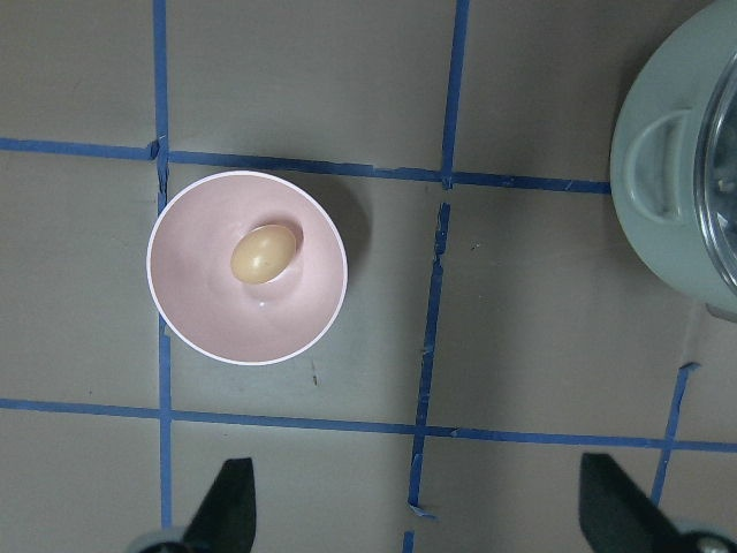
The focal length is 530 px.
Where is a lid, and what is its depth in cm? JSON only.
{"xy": [715, 179], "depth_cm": 32.6}
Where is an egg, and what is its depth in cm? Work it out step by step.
Pixel: (265, 252)
Edges: (238, 278), (287, 229)
Size in the image = √((287 − 238)² + (278 − 229)²) = 69 px
Real size ≈ 5.5 cm
Distance from the camera = focal length × real size ÷ size in the image = 530 × 5.5 ÷ 69 = 42.2 cm
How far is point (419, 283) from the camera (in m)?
0.475
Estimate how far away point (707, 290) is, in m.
0.367
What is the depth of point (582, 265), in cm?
47.2
